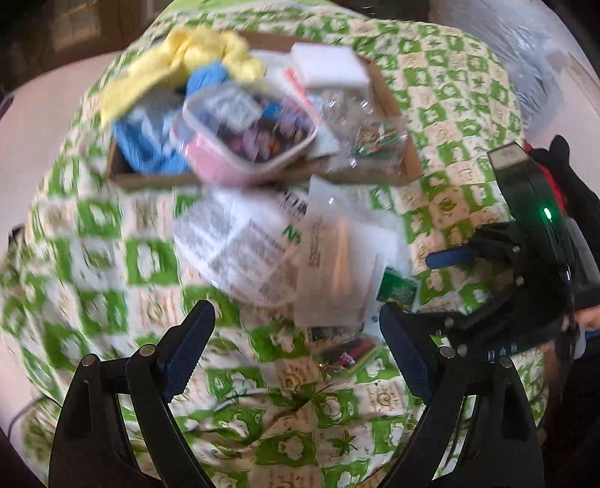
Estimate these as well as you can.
Between point (x=182, y=354) and point (x=113, y=298), the nearer to the camera turns out to be point (x=182, y=354).
Seen from the camera, point (x=332, y=338) lies at a depth of 19 centimetres.
The z-distance from the camera to point (x=114, y=187) is 14 centimetres.
Between point (x=314, y=333) and point (x=295, y=134), the one that lies farther from the camera is point (x=314, y=333).
The estimated depth of point (x=180, y=222) from the camera is 16 centimetres.
The distance from point (x=180, y=222) to point (x=113, y=298) is 8 centimetres.
